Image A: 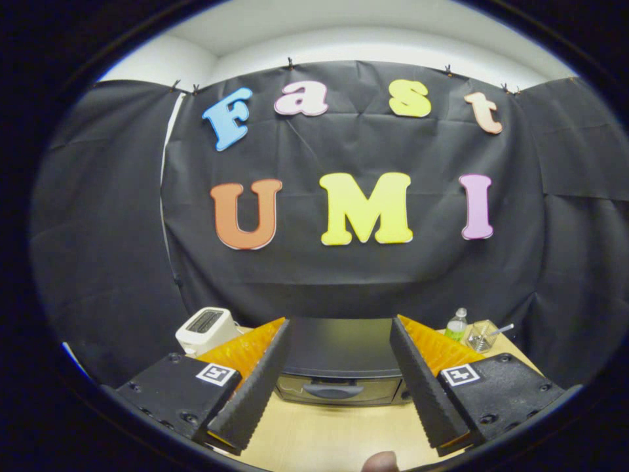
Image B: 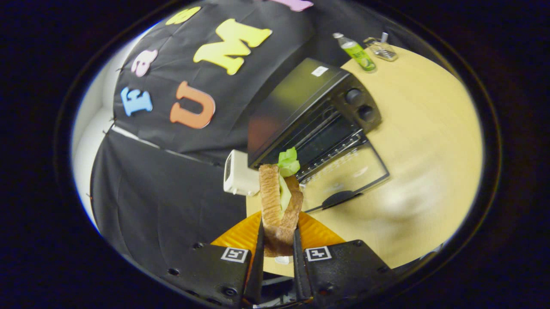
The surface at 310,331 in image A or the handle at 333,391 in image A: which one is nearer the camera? handle at 333,391 in image A
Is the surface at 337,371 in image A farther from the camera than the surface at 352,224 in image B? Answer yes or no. Yes
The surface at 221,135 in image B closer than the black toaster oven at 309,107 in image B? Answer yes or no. No
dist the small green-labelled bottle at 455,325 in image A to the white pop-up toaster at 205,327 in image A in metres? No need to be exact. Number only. 0.74
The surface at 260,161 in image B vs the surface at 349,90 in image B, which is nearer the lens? surface at 349,90 in image B
